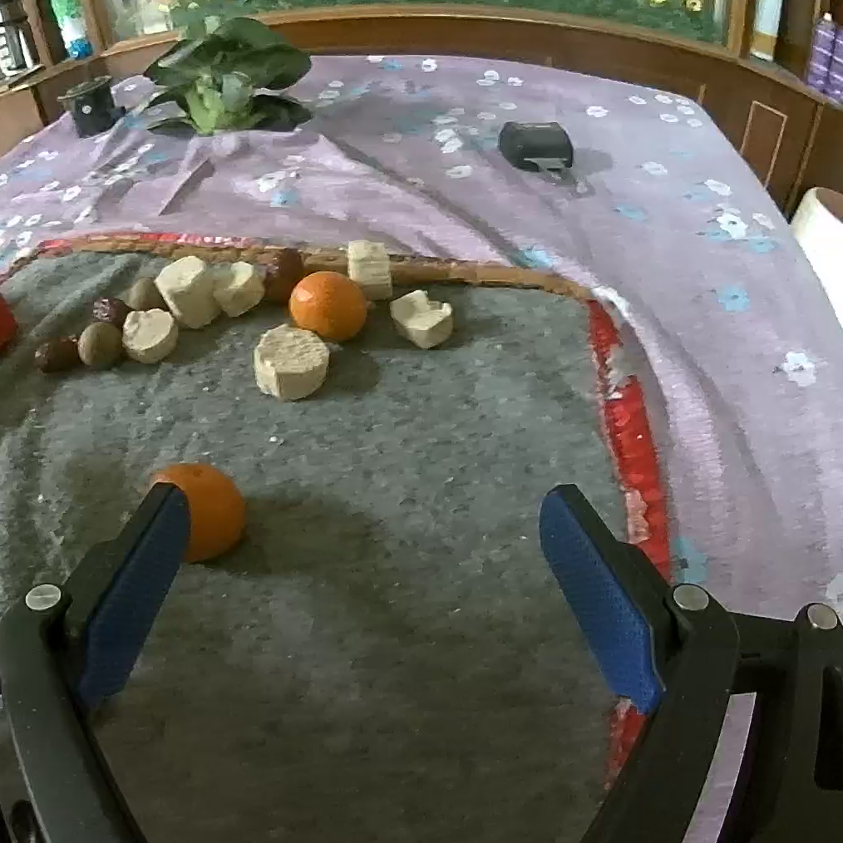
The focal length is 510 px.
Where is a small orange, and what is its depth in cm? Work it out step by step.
Pixel: (330, 307)
Edge pixels: (294, 288), (364, 320)
Size in pixels = sqrt((364 - 294)**2 + (320 - 288)**2) = 77 px
Physical size ~ 3.3 cm
Distance = focal length * physical size / size in pixels = 510 * 3.3 / 77 = 21.9 cm
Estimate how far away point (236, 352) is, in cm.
23.3
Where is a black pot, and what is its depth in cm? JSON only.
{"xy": [94, 111], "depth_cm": 50.6}
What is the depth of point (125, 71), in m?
1.26
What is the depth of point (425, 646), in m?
0.14
